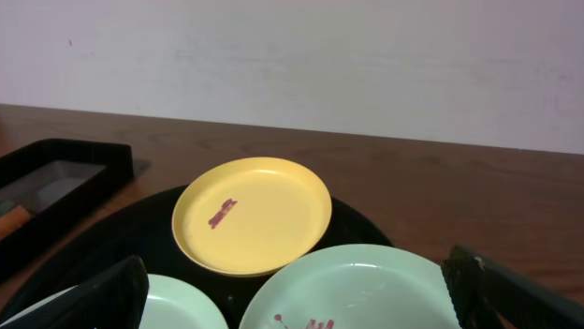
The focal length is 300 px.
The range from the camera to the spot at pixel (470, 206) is 40.9 centimeters.
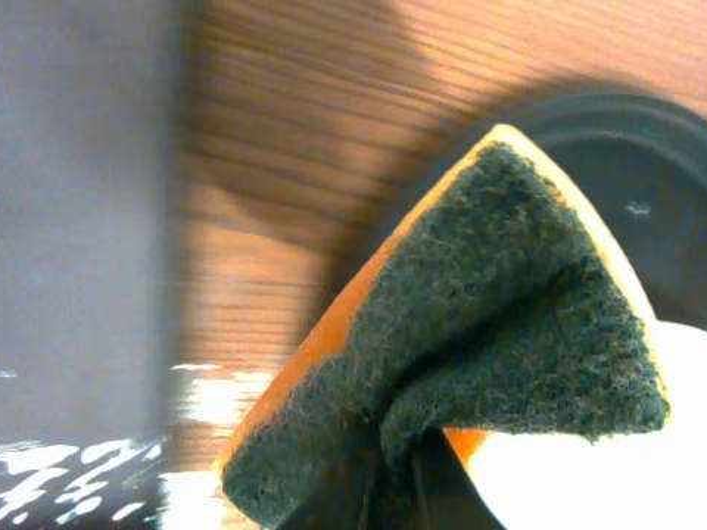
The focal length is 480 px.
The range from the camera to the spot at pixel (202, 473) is 19.6 centimeters.
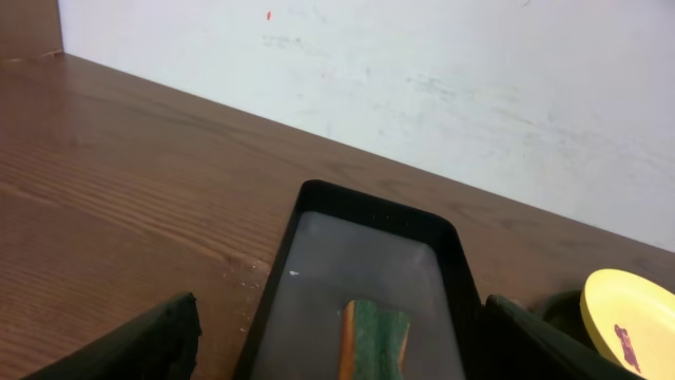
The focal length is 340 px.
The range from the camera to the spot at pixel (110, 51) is 58.6 centimeters.
